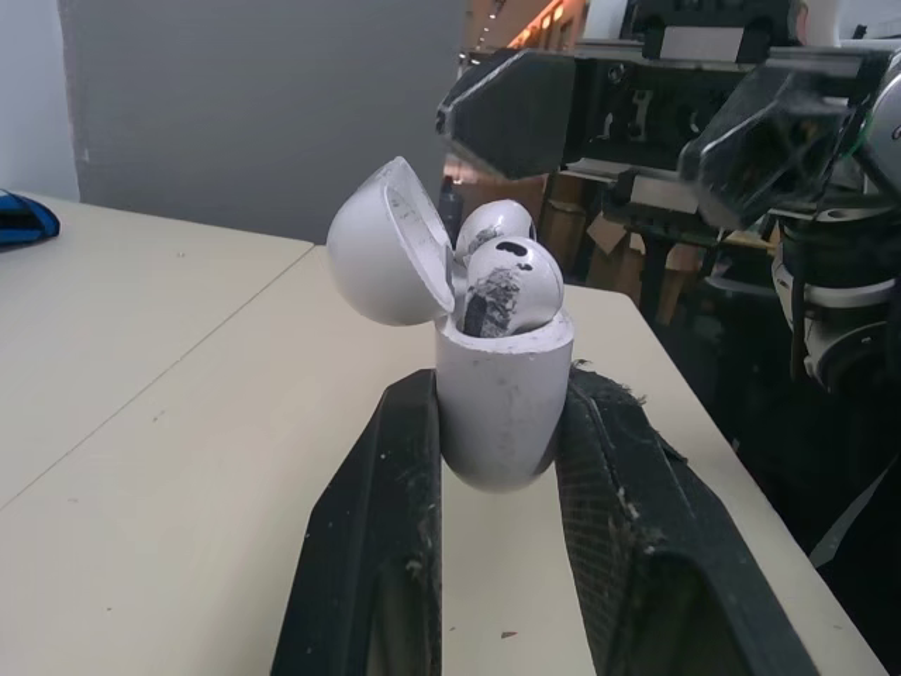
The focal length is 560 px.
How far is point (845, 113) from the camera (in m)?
0.117
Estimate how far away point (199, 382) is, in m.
0.343
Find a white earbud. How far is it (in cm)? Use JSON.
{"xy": [514, 280], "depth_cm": 7.6}
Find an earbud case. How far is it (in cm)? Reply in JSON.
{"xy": [501, 386], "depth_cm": 7.6}
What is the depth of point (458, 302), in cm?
7.8
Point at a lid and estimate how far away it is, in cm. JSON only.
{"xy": [389, 242], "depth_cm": 7.1}
